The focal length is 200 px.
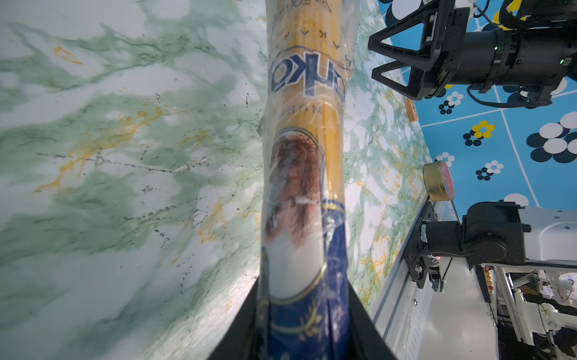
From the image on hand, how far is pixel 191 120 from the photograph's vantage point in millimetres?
160

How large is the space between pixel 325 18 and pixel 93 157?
0.15m

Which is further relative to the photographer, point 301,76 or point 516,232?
point 516,232

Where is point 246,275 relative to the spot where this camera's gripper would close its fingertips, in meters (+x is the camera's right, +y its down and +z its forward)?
(-0.044, 0.032, 0.070)

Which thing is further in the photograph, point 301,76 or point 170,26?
point 170,26

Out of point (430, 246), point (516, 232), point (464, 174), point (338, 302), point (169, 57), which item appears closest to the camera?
point (338, 302)

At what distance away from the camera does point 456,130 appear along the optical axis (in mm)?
585

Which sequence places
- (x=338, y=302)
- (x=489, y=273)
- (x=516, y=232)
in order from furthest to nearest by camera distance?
(x=489, y=273), (x=516, y=232), (x=338, y=302)

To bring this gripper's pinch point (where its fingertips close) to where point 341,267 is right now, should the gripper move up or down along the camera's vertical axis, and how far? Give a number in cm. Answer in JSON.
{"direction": "up", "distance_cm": 2.0}

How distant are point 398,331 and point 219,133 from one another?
0.35 metres

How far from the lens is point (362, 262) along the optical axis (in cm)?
27.2

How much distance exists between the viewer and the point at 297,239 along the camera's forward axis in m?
0.06

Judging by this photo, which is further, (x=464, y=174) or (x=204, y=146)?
(x=464, y=174)

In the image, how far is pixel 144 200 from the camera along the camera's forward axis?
13.0 centimetres

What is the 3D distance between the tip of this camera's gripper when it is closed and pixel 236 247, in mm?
87

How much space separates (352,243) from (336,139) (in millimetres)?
223

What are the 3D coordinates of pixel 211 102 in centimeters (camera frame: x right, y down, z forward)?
(-7.8, -5.2, 17.4)

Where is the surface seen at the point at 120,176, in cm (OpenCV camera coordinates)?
(-11.2, 0.6, 12.4)

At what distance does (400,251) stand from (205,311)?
31.8cm

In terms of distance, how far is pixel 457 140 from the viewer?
1.943ft

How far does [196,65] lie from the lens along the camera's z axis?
6.76 inches

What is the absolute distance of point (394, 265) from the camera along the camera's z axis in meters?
0.33

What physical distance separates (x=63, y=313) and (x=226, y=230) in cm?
8.6

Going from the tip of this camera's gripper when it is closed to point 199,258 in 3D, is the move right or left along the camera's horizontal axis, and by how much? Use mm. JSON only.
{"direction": "left", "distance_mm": 72}

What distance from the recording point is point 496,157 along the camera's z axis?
551 millimetres

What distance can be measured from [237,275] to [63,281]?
0.09 m

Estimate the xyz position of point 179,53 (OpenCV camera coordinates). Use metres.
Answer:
(-0.099, -0.086, 0.164)
